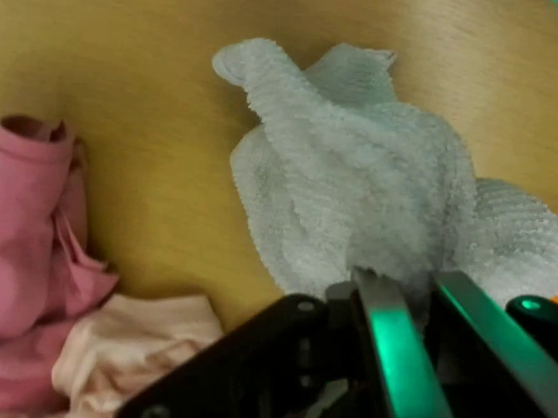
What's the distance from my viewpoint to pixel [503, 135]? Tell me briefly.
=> Around 31.8 centimeters.
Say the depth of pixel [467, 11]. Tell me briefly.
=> Depth: 30.0 centimeters.
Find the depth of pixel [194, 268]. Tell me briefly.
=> Roughly 35.0 centimeters from the viewpoint.
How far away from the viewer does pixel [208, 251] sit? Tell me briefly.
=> 34.6 centimeters, roughly.
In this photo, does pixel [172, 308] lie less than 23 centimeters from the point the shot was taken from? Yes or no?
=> no
